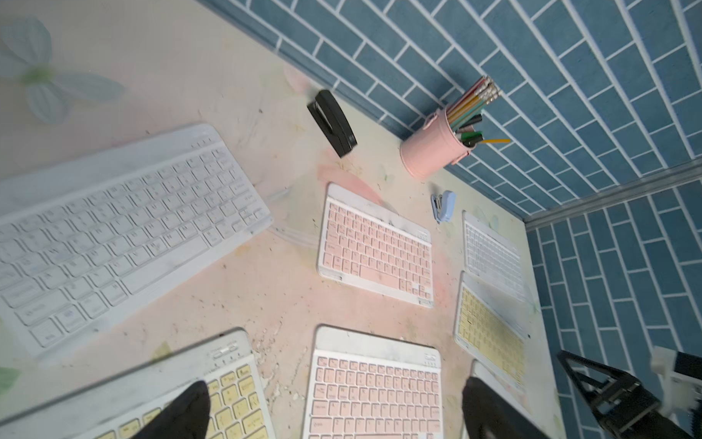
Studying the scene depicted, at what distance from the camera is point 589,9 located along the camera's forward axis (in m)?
0.401

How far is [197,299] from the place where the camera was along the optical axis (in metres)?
0.262

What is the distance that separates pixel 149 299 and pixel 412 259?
391 mm

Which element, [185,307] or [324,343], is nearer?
[185,307]

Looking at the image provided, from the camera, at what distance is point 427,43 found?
444 millimetres

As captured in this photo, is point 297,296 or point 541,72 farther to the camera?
point 541,72

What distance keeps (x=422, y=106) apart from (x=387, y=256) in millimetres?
304

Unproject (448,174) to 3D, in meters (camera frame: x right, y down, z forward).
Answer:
(0.239, -0.101, 0.660)

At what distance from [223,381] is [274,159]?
0.266 metres

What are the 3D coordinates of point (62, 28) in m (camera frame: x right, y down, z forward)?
(-0.309, -0.192, 0.271)

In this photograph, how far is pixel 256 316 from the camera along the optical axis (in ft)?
0.959

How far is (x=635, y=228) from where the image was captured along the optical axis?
70.2 centimetres

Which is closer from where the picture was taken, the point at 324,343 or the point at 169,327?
the point at 169,327

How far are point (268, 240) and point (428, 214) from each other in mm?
355

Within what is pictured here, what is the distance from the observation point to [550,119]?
574mm

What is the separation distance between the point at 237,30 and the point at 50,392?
47.3 centimetres

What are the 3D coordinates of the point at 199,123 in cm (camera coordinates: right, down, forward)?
(-19.4, -11.3, 32.4)

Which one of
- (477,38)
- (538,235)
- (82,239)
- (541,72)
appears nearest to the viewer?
(82,239)

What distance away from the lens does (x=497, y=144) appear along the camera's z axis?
0.638 m

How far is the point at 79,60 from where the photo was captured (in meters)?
0.270

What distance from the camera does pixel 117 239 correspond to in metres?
0.238

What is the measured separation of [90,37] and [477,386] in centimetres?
45.9

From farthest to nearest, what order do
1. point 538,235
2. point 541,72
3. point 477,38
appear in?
point 538,235 > point 541,72 > point 477,38
